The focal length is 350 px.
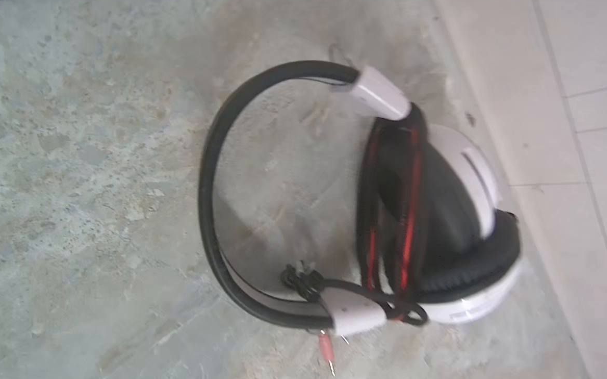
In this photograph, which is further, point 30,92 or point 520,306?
point 520,306

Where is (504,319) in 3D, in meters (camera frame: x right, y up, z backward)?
(0.240, -0.146, -0.380)

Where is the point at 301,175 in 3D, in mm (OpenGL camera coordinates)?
(-1, 8, -256)

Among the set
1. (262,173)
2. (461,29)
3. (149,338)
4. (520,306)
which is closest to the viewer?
(149,338)

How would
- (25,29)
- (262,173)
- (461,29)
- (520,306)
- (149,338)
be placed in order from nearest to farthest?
(25,29) < (149,338) < (262,173) < (461,29) < (520,306)

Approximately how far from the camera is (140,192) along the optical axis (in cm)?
20.9

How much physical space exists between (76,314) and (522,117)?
40.3 cm

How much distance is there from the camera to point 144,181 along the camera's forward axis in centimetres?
21.0

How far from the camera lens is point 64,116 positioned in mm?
194

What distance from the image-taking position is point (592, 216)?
35.5 centimetres

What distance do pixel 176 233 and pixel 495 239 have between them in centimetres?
20.1

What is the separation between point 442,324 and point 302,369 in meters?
0.159

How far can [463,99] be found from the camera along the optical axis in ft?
1.130

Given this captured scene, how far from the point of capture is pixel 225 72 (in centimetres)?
23.1

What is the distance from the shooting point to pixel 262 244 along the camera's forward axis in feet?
0.794

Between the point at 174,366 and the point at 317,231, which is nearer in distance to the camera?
the point at 174,366

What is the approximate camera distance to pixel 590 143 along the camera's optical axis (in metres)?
0.313

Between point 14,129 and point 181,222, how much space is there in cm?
8.4

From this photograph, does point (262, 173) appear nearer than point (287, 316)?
No

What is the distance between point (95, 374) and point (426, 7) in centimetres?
35.6

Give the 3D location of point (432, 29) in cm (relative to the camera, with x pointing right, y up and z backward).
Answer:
(12.1, 13.8, -32.2)

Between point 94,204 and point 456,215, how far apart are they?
0.203 metres

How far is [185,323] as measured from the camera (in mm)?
219
